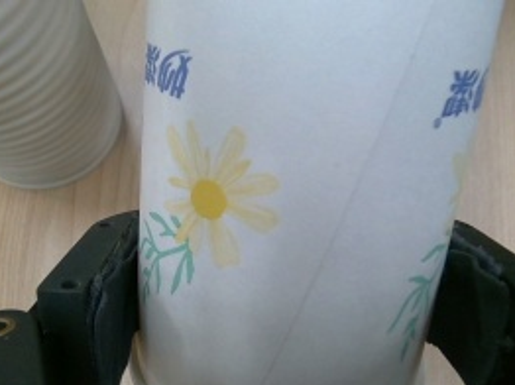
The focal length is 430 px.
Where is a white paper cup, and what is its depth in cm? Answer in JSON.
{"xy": [307, 132], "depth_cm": 5.5}
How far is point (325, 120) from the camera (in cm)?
5.4
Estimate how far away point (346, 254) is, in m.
0.061
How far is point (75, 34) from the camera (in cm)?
13.7
